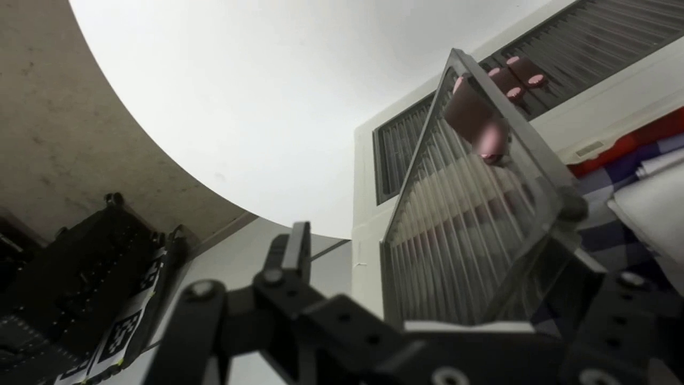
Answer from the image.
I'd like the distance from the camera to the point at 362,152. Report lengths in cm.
59.5 cm
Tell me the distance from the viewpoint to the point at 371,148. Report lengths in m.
0.581 m
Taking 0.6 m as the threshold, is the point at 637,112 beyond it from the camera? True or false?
False
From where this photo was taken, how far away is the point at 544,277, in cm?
14.6 cm
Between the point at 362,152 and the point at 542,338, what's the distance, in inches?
20.1 in
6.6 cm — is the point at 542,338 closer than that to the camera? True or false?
False
